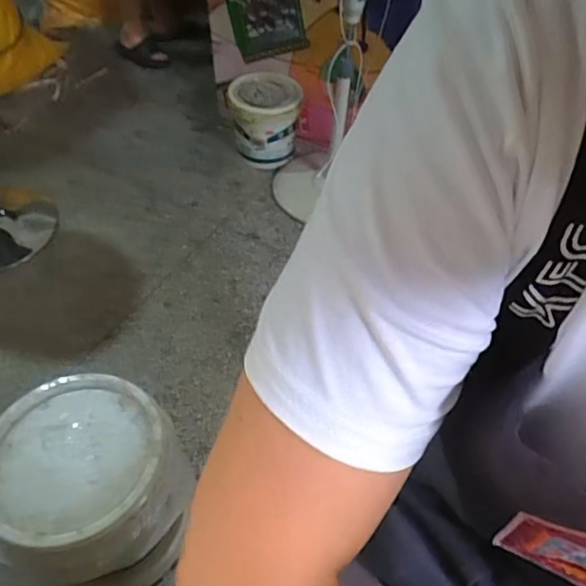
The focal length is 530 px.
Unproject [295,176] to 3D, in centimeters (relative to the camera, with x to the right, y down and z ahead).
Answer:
(0.8, -38.8, 177.7)

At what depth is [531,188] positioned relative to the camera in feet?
0.536

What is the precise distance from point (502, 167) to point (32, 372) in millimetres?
1411

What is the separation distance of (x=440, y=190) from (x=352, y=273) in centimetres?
4.0

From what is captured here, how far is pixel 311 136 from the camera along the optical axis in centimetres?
193.6

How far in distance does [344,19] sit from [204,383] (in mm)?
980

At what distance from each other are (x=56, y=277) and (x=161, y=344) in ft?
1.319

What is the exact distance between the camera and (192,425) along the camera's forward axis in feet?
4.136

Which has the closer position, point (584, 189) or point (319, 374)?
point (584, 189)

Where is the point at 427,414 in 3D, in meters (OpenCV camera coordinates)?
(0.053, 0.048, 0.212)

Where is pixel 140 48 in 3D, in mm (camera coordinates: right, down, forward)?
(-647, -1042, 2275)

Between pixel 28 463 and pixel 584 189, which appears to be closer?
pixel 584 189

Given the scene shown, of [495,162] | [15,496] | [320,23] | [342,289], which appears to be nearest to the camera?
[495,162]

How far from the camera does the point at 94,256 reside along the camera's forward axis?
158.4 centimetres

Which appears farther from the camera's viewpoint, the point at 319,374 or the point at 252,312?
the point at 252,312

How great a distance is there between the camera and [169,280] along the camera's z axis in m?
1.539

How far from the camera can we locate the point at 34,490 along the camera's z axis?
69.2 centimetres

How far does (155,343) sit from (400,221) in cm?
129.2

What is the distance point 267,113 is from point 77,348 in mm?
925

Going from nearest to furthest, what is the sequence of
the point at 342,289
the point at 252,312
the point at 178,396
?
the point at 342,289 → the point at 178,396 → the point at 252,312

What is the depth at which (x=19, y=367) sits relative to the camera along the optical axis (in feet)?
4.463

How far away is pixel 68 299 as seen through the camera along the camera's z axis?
4.906ft

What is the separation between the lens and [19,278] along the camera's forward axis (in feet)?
4.991
